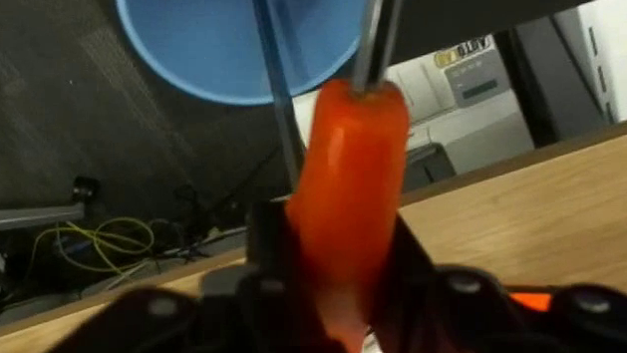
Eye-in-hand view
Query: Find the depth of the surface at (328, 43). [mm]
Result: 284 millimetres
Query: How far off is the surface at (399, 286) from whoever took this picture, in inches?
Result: 5.6 inches
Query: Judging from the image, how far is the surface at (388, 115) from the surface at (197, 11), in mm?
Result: 181 millimetres
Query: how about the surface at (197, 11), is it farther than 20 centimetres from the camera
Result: yes
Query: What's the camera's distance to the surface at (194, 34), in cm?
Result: 29.3 centimetres
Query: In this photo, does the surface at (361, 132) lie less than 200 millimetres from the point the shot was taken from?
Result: yes
